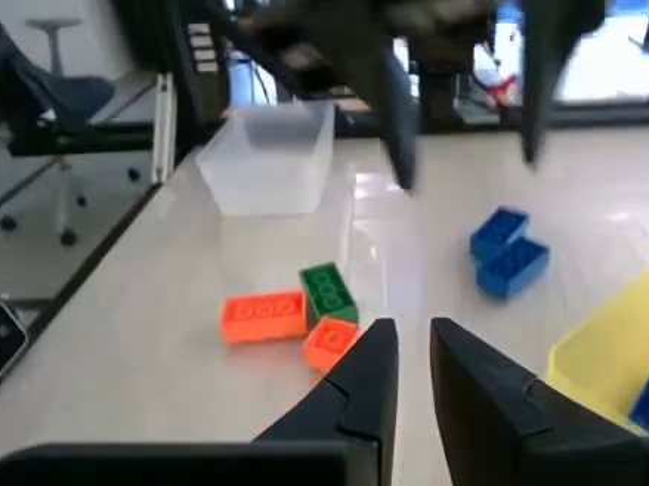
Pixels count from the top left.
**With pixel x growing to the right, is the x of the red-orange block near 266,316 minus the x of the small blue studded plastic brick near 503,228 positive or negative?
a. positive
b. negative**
b.

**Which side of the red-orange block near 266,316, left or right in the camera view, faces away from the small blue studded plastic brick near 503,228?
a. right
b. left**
b.

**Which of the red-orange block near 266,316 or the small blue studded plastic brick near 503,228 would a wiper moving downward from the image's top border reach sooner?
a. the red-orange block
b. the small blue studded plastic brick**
b.

